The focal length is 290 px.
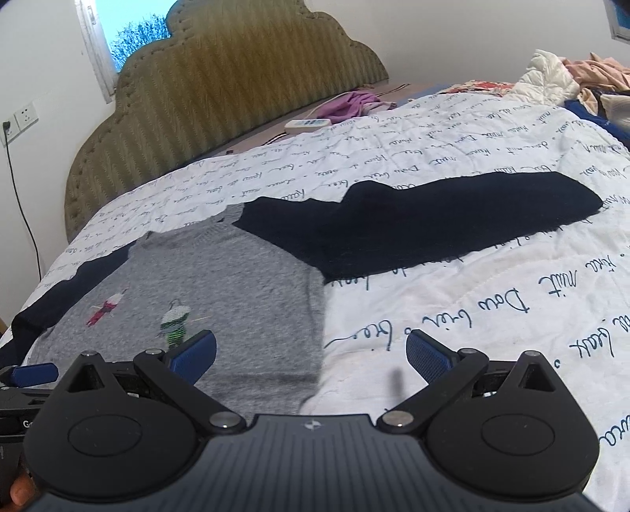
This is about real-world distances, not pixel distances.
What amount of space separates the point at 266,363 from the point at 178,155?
1.062 m

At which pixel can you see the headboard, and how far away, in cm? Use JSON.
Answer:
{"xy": [236, 99], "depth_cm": 109.7}

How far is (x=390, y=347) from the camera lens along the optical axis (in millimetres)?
180

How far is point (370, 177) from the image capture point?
0.384m

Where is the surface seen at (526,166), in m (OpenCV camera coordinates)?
(0.287, -0.130, 0.301)

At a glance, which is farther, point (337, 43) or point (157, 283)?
point (337, 43)

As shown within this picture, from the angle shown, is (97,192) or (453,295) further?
(97,192)

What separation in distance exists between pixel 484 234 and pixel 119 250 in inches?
20.55

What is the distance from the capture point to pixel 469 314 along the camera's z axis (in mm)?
178

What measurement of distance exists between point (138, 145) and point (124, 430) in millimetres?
1121

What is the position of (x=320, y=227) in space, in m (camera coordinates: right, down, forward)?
(0.009, -0.038, 0.300)

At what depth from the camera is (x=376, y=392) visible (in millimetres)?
158

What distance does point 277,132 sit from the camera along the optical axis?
1046 mm

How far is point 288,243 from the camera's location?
299 mm

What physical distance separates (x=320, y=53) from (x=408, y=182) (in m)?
1.437

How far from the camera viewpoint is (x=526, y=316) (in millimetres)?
157

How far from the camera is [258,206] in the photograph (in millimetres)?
385

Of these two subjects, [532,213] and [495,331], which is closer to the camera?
[495,331]
